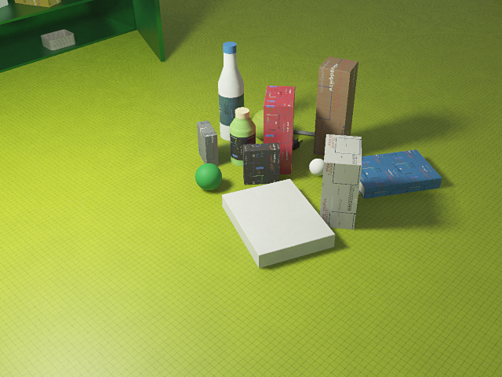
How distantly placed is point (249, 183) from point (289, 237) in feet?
0.737

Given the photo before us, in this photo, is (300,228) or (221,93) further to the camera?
(221,93)

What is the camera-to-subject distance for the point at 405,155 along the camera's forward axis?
4.059 feet

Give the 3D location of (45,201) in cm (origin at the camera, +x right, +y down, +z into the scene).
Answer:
(-42.5, 2.7, 115.2)

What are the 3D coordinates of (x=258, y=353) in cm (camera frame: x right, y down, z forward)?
(1.1, 24.8, 83.5)

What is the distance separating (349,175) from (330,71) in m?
0.276

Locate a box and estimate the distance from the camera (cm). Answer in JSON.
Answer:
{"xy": [334, 100], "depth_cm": 119.8}

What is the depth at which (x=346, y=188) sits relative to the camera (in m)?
1.017

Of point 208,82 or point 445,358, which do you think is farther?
point 208,82

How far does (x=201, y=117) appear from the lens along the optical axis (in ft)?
4.748

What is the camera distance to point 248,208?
107.6 centimetres

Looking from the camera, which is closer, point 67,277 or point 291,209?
point 67,277

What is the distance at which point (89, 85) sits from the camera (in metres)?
1.613

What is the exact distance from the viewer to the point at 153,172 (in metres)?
1.238

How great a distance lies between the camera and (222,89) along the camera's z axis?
1.276 meters

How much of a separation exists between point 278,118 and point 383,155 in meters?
0.267

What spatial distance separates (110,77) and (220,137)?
0.498 m

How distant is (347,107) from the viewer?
119.9 centimetres
